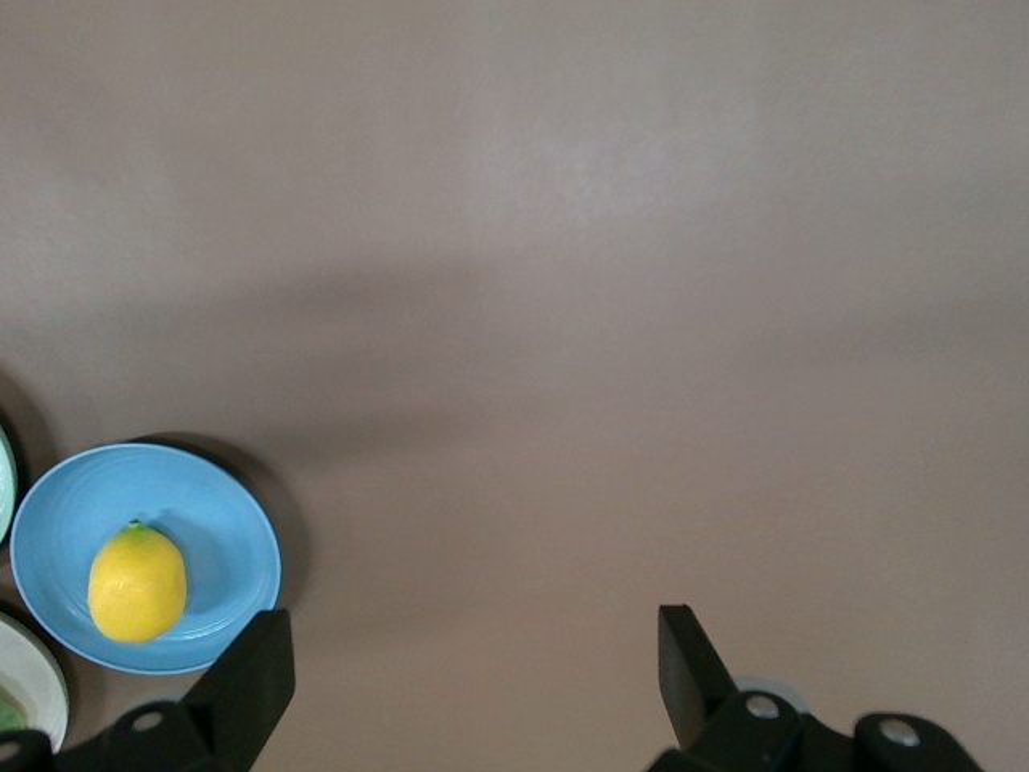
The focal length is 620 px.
What would the lemon at pixel (x=137, y=574) measure tip to tip? Give it in inches. No need to be exact.
3 inches
how far away is the blue plate at pixel (x=108, y=486) from the lemon at pixel (x=137, y=574)
Give it in inches. No need to be exact.
3 inches
